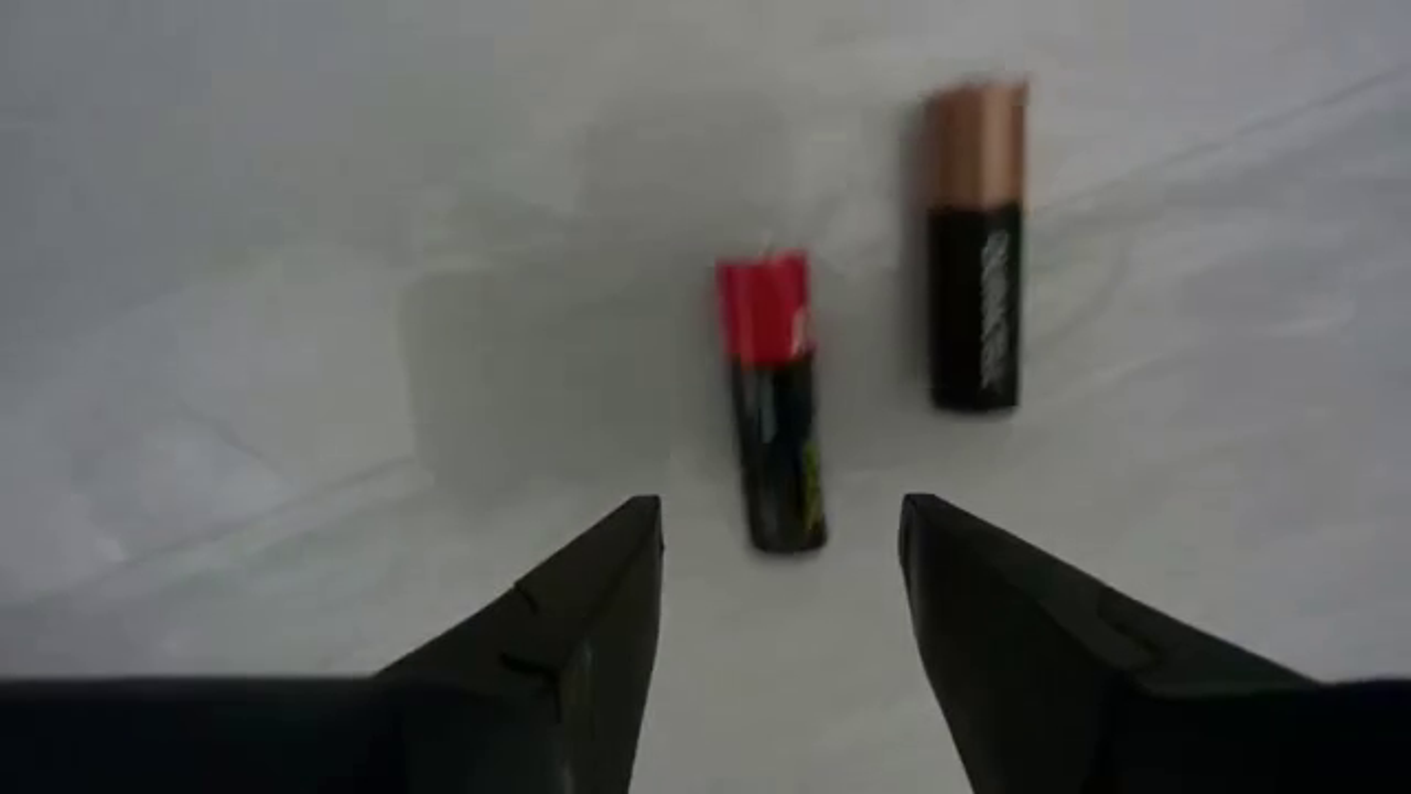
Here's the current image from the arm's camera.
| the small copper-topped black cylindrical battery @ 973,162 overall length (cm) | 5 |
